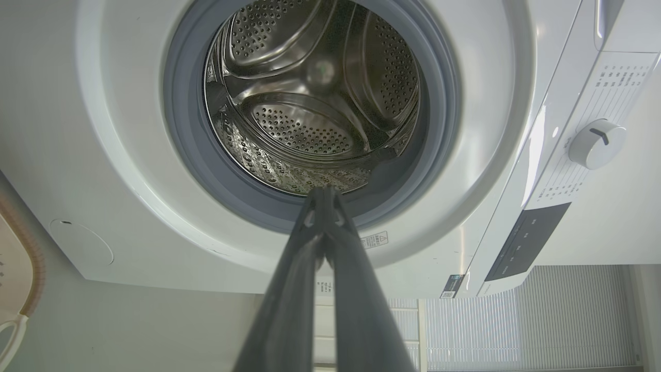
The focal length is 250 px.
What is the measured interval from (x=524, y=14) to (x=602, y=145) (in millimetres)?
178

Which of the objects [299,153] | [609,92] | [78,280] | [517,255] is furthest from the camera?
[299,153]

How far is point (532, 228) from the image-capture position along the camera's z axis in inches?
14.08

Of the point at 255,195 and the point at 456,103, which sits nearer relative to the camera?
the point at 456,103

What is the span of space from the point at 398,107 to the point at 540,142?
390 mm

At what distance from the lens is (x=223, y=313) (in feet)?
3.636

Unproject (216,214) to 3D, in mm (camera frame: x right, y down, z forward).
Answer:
(-168, 54, 382)

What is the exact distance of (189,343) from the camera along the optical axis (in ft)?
2.823

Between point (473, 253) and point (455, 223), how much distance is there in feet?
0.240

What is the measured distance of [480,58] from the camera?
25.3cm

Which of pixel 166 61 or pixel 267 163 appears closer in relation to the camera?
pixel 166 61

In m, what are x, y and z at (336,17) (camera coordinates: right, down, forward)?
(0.018, -0.355, 0.555)

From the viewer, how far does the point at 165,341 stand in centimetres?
74.2

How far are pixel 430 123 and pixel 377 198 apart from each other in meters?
0.132

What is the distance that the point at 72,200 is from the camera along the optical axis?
0.355 meters

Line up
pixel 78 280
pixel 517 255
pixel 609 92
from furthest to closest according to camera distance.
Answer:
pixel 78 280 > pixel 517 255 > pixel 609 92

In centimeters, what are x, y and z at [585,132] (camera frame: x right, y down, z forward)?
(28.6, -5.2, 27.0)

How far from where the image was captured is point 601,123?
26.7 cm

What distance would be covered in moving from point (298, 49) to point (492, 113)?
18.14 inches

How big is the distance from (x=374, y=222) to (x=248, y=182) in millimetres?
205

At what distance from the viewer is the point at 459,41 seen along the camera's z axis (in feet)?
0.809

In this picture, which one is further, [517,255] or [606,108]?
[517,255]

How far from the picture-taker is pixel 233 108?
666 millimetres
